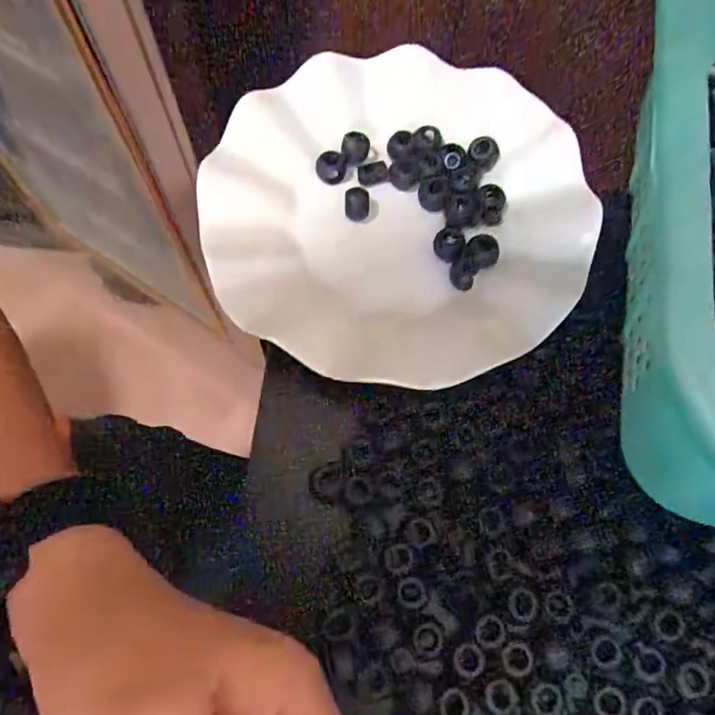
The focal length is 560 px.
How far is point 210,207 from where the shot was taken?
26.2 centimetres

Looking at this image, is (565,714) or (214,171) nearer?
(565,714)

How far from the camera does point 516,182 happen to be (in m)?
0.285

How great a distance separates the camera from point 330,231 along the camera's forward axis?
277 mm

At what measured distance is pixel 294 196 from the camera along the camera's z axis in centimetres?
28.5

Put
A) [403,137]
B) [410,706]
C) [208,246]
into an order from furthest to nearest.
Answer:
[403,137] > [208,246] > [410,706]

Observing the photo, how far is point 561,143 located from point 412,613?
229 millimetres

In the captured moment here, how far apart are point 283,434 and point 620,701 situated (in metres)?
0.159

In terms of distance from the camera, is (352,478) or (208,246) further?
(208,246)

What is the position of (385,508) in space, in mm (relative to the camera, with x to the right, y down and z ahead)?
(11, 61, 226)

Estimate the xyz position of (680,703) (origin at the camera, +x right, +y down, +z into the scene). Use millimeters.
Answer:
(118, 127, 204)

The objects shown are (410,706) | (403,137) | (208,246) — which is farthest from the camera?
(403,137)

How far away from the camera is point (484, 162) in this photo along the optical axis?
28.6 cm

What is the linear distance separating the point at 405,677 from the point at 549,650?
56mm

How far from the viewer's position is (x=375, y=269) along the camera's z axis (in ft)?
0.884

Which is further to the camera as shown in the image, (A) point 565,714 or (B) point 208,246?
(B) point 208,246

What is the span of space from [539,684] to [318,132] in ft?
0.956

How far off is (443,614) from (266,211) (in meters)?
0.197

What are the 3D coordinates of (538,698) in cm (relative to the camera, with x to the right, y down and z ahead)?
(6.6, 12.4, 20.2)

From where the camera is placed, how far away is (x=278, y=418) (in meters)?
0.225

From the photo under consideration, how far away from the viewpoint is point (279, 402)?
0.742 ft

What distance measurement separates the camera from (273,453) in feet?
0.732

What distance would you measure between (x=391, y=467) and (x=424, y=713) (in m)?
0.088
